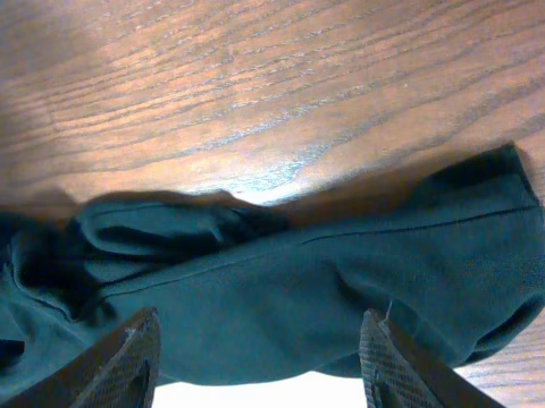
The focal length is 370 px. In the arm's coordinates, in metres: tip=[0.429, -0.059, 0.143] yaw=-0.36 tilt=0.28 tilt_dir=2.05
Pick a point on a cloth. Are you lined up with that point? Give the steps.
Cloth: at (260, 288)
Spot straight below the gripper: (311, 200)
Offset right in the image: about -0.030 m
Offset up in the image: about -0.058 m
Image right, in the arm's axes = (cos(yaw), sin(yaw)) = (cos(-0.36), sin(-0.36)) = (0.936, -0.352)
Image up, in the arm's axes = (-sin(yaw), cos(yaw)) = (0.352, 0.936)
Move = offset right * image right + offset up * image up = -0.030 * (0.936, -0.352) + (-0.058) * (0.352, 0.936) = (-0.048, -0.044) m
New position = tip + move = (0.429, -0.059) + (-0.048, -0.044) = (0.381, -0.103) m
Length of the move = sqrt((-0.048)^2 + (-0.044)^2) = 0.065 m
Lined up (within 0.02 m)? 0.065 >= 0.02, so no
